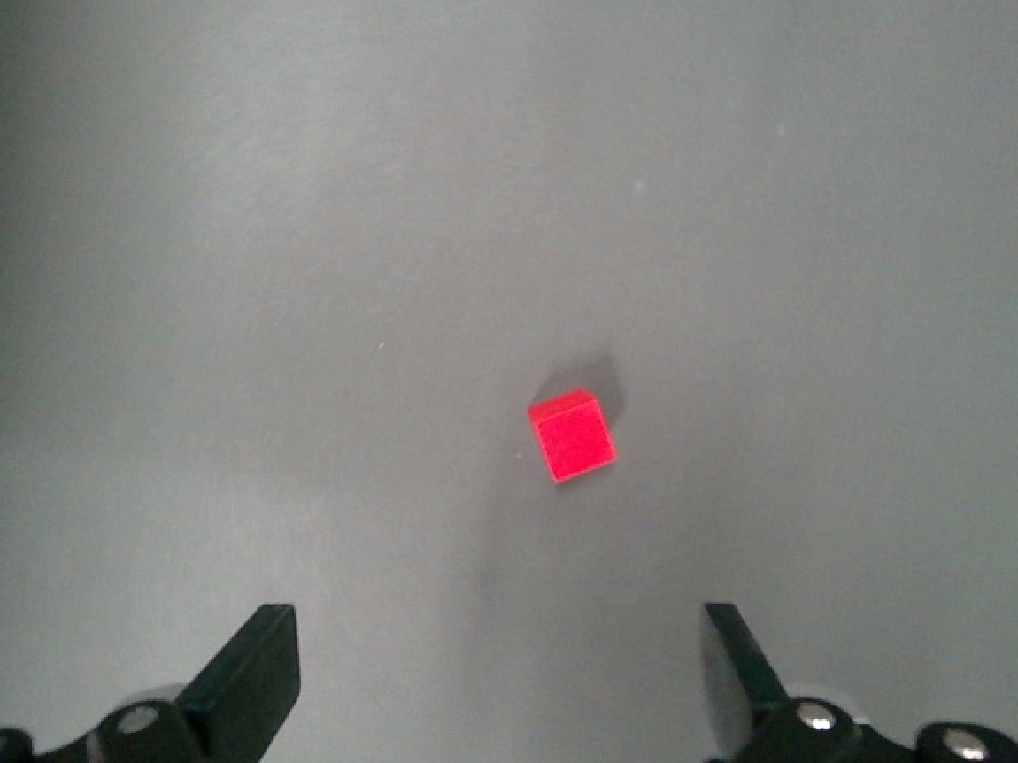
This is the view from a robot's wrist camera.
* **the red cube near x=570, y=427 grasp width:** 3.6 cm
